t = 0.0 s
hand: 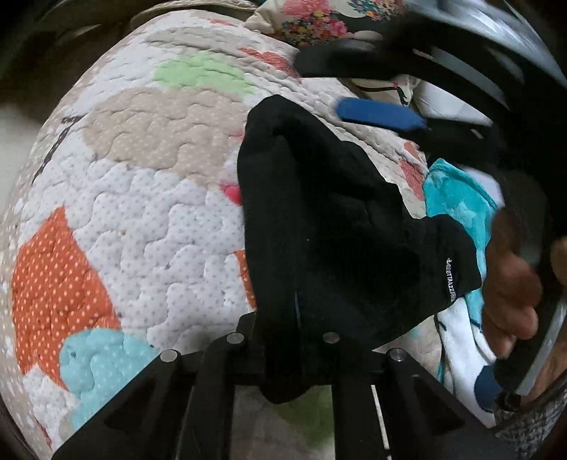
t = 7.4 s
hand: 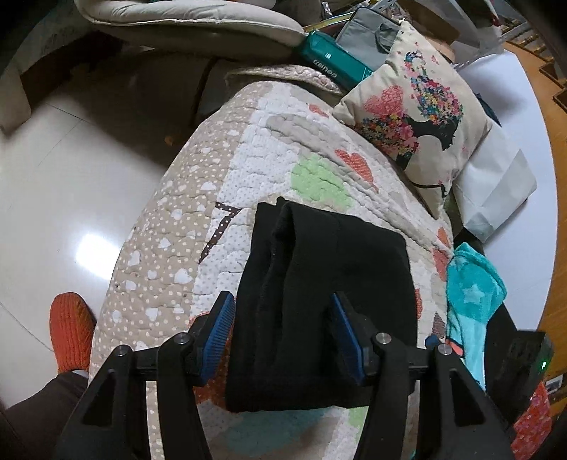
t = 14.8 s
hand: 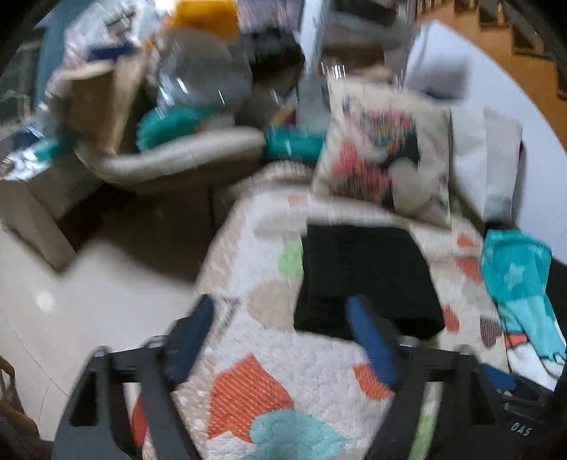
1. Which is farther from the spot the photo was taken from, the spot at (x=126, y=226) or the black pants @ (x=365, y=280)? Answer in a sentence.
As for the spot at (x=126, y=226) and the black pants @ (x=365, y=280), the farther away is the spot at (x=126, y=226).
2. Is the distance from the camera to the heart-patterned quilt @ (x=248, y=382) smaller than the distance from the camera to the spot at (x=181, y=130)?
yes
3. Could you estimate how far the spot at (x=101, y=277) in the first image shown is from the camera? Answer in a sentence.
The camera is separated from the spot at (x=101, y=277) in the first image shown by 8.1cm.
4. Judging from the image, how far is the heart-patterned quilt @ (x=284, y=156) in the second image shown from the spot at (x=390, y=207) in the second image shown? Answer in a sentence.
The Euclidean distance from the heart-patterned quilt @ (x=284, y=156) in the second image shown to the spot at (x=390, y=207) in the second image shown measures 20.6cm.
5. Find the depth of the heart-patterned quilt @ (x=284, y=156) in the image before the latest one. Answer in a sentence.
From the lens, the heart-patterned quilt @ (x=284, y=156) in the image before the latest one is about 25.4cm away.
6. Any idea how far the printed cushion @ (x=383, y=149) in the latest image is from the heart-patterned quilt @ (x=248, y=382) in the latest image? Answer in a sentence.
The straight-line distance between the printed cushion @ (x=383, y=149) in the latest image and the heart-patterned quilt @ (x=248, y=382) in the latest image is 49.4cm.
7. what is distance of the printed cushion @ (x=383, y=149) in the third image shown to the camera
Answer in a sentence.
The image puts the printed cushion @ (x=383, y=149) in the third image shown at a depth of 42.2cm.
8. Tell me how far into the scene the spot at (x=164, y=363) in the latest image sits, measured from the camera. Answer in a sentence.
The spot at (x=164, y=363) in the latest image has a depth from the camera of 6.1cm.
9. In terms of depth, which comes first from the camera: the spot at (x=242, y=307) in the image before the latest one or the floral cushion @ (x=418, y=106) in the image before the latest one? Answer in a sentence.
Of the spot at (x=242, y=307) in the image before the latest one and the floral cushion @ (x=418, y=106) in the image before the latest one, the camera is closer to the spot at (x=242, y=307) in the image before the latest one.
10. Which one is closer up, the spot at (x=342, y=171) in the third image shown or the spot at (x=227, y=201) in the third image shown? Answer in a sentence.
In the depth comparison of the spot at (x=342, y=171) in the third image shown and the spot at (x=227, y=201) in the third image shown, the closer one is the spot at (x=342, y=171) in the third image shown.
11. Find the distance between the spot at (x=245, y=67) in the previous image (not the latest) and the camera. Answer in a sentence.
Relative to the camera, the spot at (x=245, y=67) in the previous image (not the latest) sits at a depth of 32.5cm.
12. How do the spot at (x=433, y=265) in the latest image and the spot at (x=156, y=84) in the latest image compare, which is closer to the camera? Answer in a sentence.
When the spot at (x=433, y=265) in the latest image and the spot at (x=156, y=84) in the latest image are compared by distance to the camera, the closer is the spot at (x=433, y=265) in the latest image.
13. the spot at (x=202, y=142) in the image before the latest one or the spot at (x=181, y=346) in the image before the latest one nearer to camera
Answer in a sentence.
Of the spot at (x=202, y=142) in the image before the latest one and the spot at (x=181, y=346) in the image before the latest one, the camera is closer to the spot at (x=181, y=346) in the image before the latest one.
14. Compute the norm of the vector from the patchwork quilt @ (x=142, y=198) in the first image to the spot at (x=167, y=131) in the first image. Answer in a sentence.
distance from the patchwork quilt @ (x=142, y=198) in the first image to the spot at (x=167, y=131) in the first image is roughly 5.4cm
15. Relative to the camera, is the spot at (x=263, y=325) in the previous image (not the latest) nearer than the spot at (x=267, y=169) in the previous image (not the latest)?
yes
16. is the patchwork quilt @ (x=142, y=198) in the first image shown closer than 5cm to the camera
no
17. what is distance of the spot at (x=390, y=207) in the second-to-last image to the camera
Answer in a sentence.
The estimated depth of the spot at (x=390, y=207) in the second-to-last image from the camera is 33.7cm.
